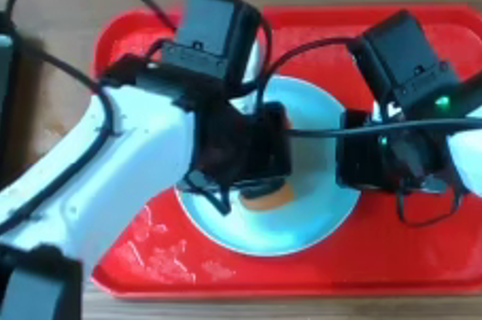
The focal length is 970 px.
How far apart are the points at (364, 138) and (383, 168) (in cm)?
3.5
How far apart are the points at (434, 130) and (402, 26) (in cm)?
10.5
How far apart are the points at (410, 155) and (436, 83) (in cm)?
6.9
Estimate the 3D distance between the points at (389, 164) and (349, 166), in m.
0.041
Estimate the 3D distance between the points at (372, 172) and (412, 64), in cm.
13.8
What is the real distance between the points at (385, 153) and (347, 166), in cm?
4.2
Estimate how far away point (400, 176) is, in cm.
81.7
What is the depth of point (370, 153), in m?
0.835
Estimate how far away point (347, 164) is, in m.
0.831
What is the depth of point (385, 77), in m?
0.746
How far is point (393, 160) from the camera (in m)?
0.797
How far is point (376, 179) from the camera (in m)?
0.839
